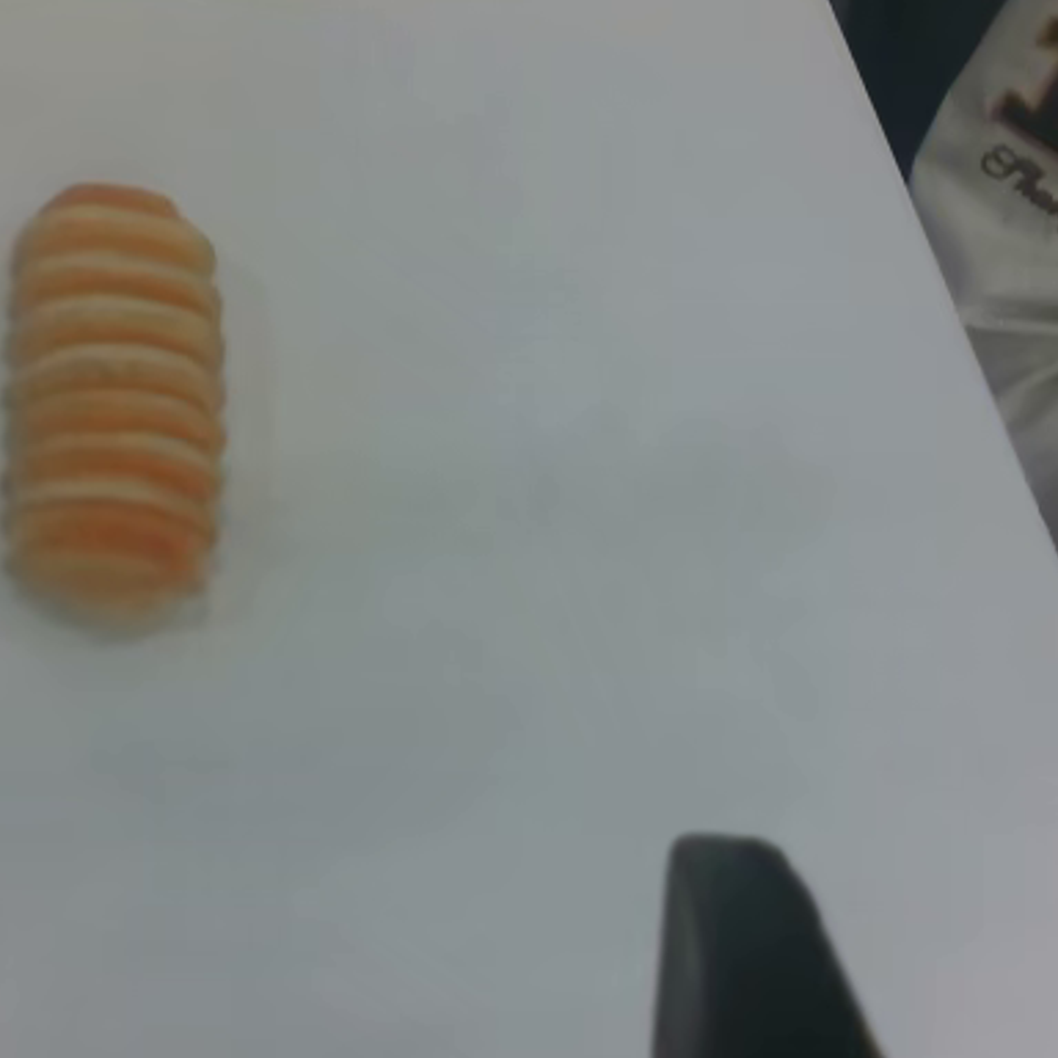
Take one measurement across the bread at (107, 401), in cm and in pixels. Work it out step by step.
Physical size ≈ 6.0 cm
Edges: (8, 400), (220, 404)
Size in the image = √((220 − 8)² + (404 − 400)²) = 212 px
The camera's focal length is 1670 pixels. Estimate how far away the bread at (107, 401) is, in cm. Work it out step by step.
Distance = focal length × physical size / size in the image = 1670 × 6.0 / 212 = 47.3 cm
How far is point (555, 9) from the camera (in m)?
0.616
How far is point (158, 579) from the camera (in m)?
0.452
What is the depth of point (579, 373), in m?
0.531
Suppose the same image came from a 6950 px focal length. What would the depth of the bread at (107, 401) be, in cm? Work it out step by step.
Distance = focal length × physical size / size in the image = 6950 × 6.0 / 212 = 196.7 cm
